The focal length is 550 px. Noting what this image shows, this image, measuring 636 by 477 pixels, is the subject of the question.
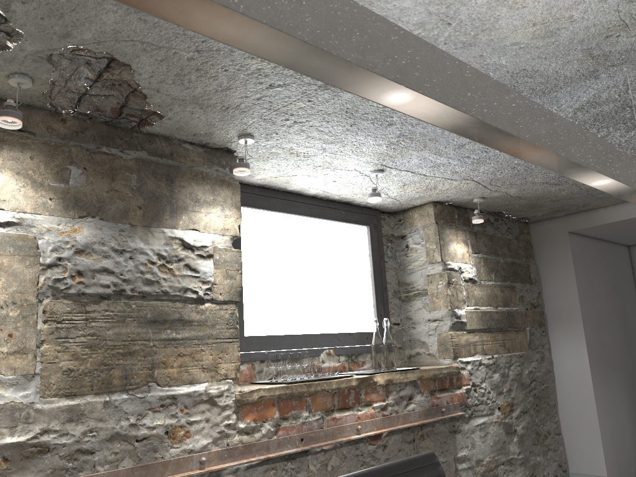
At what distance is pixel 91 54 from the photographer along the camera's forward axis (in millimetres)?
1755

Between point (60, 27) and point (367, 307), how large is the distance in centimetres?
253

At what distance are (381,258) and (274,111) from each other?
1.79 metres

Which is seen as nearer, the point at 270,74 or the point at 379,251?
the point at 270,74

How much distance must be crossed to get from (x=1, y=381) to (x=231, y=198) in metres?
1.18

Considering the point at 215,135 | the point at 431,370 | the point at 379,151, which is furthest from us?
the point at 431,370

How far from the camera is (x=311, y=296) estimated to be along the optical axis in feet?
10.8

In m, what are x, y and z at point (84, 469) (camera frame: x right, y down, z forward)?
(-0.80, 0.79, 1.88)

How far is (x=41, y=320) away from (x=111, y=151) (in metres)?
0.70

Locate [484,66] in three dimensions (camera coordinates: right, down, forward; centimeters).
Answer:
(59, -60, 194)

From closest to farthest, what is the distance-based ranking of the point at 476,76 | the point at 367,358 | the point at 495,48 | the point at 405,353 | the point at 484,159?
the point at 476,76
the point at 495,48
the point at 484,159
the point at 367,358
the point at 405,353

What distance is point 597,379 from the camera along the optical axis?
4231 mm

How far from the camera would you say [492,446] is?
3.56 m

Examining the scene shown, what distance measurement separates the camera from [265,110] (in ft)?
7.11

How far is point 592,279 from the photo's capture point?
4.54 meters

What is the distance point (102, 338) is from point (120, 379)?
166mm

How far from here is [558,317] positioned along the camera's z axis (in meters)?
4.38

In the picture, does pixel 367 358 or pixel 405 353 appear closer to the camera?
pixel 367 358

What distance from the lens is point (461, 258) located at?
12.4 ft

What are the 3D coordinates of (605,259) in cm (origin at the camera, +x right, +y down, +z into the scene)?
(251, 19, 482)

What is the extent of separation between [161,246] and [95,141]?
48 cm

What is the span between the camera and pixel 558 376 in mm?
4337

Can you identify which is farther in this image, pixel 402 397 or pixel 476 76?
pixel 402 397
